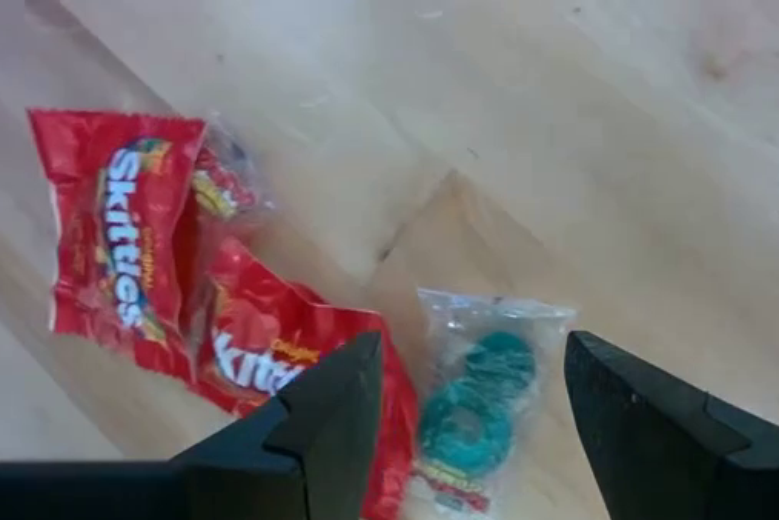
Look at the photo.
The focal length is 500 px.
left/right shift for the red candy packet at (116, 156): 11 centimeters left.
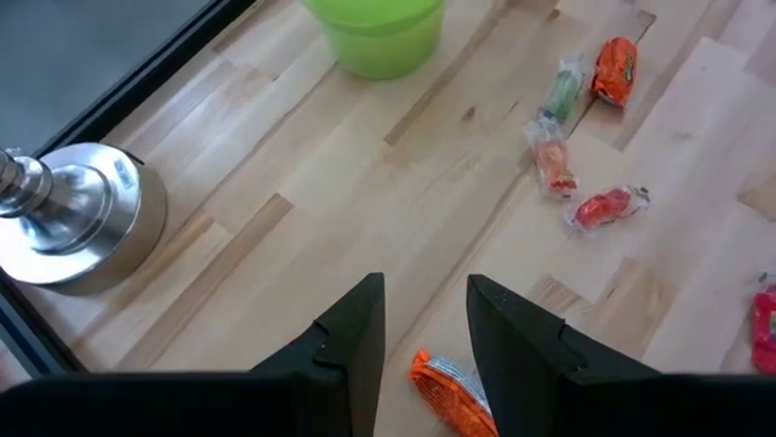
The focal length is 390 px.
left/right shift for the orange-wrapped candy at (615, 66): 19 centimeters right.
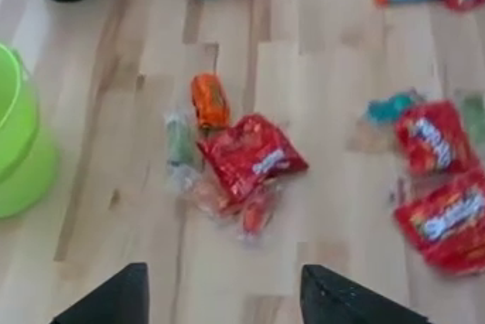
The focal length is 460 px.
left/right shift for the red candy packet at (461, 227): 21 centimeters right.
